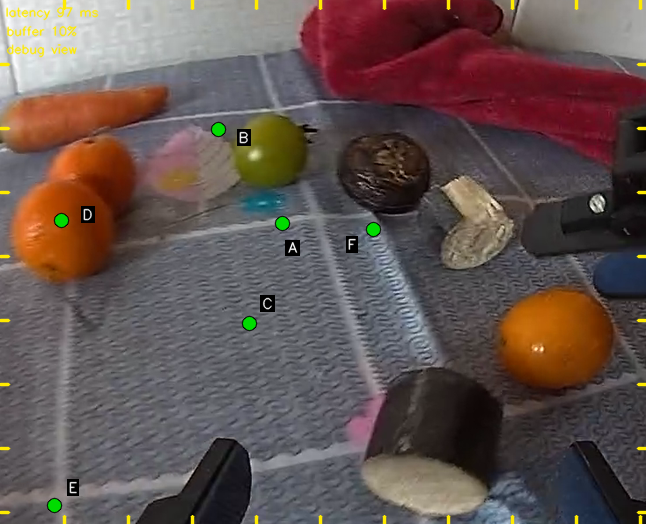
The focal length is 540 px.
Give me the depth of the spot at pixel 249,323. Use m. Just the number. 0.190
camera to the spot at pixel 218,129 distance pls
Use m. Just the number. 0.286
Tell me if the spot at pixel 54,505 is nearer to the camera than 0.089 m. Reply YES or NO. NO.
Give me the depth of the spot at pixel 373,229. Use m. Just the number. 0.228
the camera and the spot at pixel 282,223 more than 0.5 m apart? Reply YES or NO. NO.
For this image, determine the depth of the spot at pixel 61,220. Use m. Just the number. 0.181
